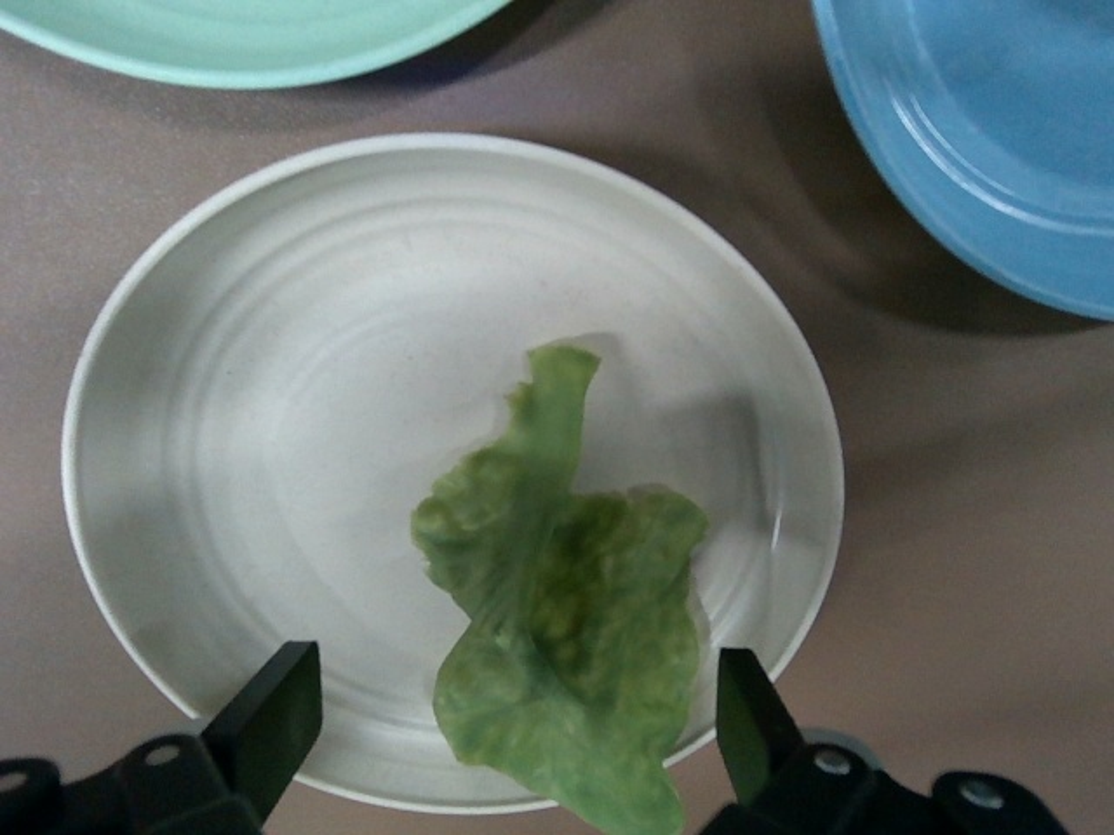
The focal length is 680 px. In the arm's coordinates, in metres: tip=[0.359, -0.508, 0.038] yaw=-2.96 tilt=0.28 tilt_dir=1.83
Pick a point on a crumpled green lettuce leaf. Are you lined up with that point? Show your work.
Crumpled green lettuce leaf: at (557, 646)
Where the gripper would land: (520, 667)
Gap right in the picture ≈ 0.010 m
Gap up in the picture ≈ 0.002 m
Picture right, in the arm's axes = (cos(yaw), sin(yaw)) = (cos(-2.96), sin(-2.96)) = (-0.984, -0.181)
Picture up, in the arm's axes = (-sin(yaw), cos(yaw)) = (0.181, -0.984)
Move = gap right × picture right + gap up × picture up = 0.010 × (-0.984, -0.181) + 0.002 × (0.181, -0.984) = (-0.009, -0.004) m
New position = tip + move = (0.359, -0.508) + (-0.009, -0.004) = (0.350, -0.512) m
Distance to move = √((-0.009)² + (-0.004)²) = 0.010 m
Lined up (within 0.02 m)? 0.010 < 0.02, so yes
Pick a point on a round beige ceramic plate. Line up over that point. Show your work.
Round beige ceramic plate: at (263, 400)
Where the gripper would land: (520, 667)
Gap right in the picture ≈ -0.068 m
Gap up in the picture ≈ 0.059 m
Picture right, in the arm's axes = (cos(yaw), sin(yaw)) = (cos(-2.96), sin(-2.96)) = (-0.984, -0.181)
Picture up, in the arm's axes = (-sin(yaw), cos(yaw)) = (0.181, -0.984)
Move = gap right × picture right + gap up × picture up = -0.068 × (-0.984, -0.181) + 0.059 × (0.181, -0.984) = (0.078, -0.046) m
New position = tip + move = (0.359, -0.508) + (0.078, -0.046) = (0.437, -0.554) m
Distance to move = √(0.078² + (-0.046)²) = 0.091 m
Already lined up (within 0.02 m)? 0.091 ≥ 0.02, so no
